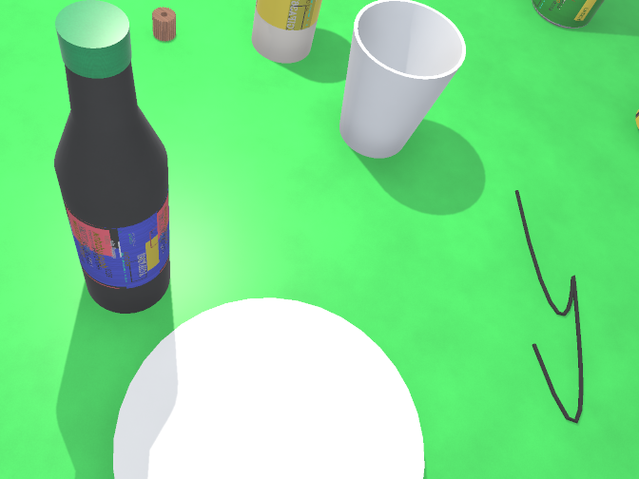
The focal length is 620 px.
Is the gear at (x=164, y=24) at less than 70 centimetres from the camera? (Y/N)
Y.
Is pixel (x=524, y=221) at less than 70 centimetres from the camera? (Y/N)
Y.
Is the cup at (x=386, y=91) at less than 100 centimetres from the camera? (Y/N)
Y.
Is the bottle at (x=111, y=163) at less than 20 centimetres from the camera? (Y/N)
N.
